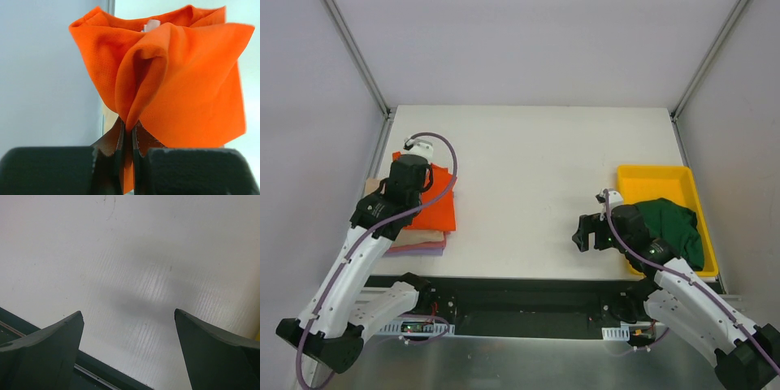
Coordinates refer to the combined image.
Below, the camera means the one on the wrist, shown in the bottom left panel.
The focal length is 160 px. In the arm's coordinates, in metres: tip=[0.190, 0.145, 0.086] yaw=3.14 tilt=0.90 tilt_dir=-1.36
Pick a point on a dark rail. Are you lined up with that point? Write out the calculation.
Dark rail: at (105, 373)
Spot straight below the gripper: (143, 307)
Offset right in the image ≈ -0.063 m
Offset up in the image ≈ -0.108 m
Image right, in the arm's axes = (cos(yaw), sin(yaw)) = (cos(3.14), sin(3.14)) = (-1.000, 0.002)
Image up, in the arm's axes = (-sin(yaw), cos(yaw)) = (-0.002, -1.000)
Move = offset right · image right + offset up · image up = -0.063 · (-1.000, 0.002) + (-0.108) · (-0.002, -1.000) = (0.063, 0.108) m
Target = tip + move = (0.190, 0.145) + (0.063, 0.108) = (0.253, 0.253) m
Distance to move = √(0.063² + 0.108²) = 0.125 m
Lined up (within 0.02 m)? 0.125 ≥ 0.02, so no
